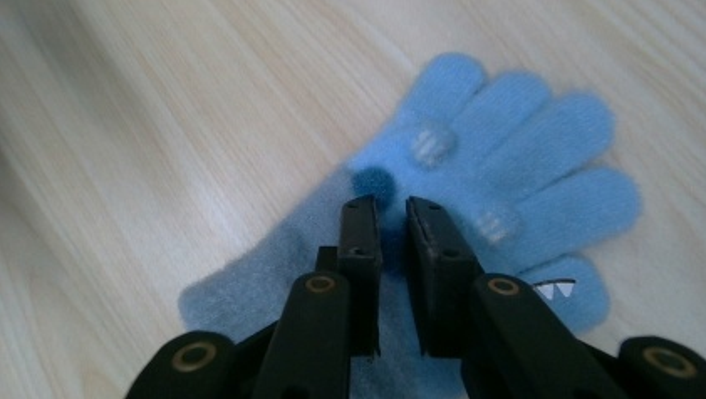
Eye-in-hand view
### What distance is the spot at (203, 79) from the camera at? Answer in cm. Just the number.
14.3

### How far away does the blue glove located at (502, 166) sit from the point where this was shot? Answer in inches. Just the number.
3.7

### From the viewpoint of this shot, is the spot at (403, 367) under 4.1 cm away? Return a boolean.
False

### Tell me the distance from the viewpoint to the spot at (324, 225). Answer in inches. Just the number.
4.1

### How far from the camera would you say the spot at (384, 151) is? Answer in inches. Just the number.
3.9

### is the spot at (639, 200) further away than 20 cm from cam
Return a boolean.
False

